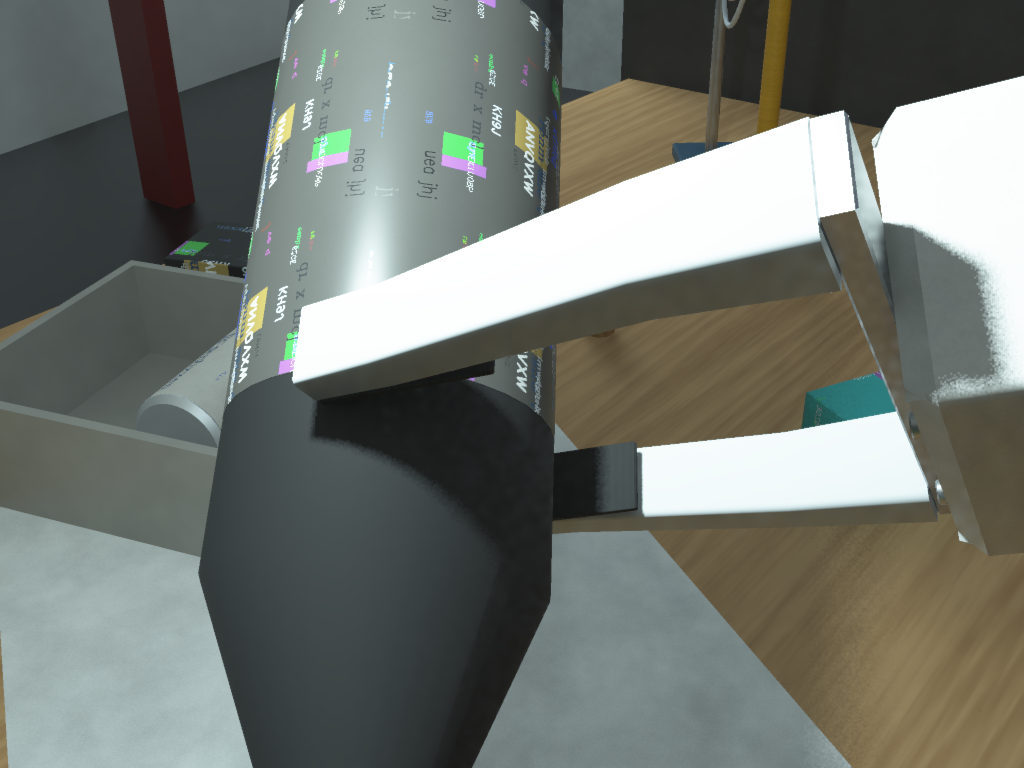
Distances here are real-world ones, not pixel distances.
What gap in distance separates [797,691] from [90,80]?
11.473 ft

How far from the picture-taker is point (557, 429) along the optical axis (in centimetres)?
77.9

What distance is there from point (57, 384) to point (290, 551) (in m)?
0.622

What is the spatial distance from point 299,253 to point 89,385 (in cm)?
61.6

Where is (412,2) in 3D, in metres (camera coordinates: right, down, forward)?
(-0.024, -0.091, 0.277)

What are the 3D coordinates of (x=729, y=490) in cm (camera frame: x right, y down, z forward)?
(5.2, 2.5, 27.6)

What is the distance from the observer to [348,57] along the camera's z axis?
272 mm

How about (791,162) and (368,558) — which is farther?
(368,558)

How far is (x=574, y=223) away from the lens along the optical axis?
19.3cm

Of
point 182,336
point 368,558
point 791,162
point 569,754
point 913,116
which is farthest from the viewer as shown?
point 182,336

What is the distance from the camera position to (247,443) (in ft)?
0.777

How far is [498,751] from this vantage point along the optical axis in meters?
0.539

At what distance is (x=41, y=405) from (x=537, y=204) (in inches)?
23.40

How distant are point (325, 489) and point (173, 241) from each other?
2710 mm

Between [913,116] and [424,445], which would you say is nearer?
[913,116]

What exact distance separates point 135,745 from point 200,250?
430 mm

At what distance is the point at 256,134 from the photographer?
3.491 m

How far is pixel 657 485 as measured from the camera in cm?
28.2

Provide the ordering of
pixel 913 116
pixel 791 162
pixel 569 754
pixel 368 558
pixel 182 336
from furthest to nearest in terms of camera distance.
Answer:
pixel 182 336
pixel 569 754
pixel 368 558
pixel 913 116
pixel 791 162

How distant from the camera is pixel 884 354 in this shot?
7.95 inches

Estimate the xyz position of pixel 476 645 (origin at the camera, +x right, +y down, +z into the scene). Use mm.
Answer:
(-7, 51, 226)

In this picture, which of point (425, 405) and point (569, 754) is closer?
point (425, 405)

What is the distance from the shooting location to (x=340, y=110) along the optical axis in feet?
0.871
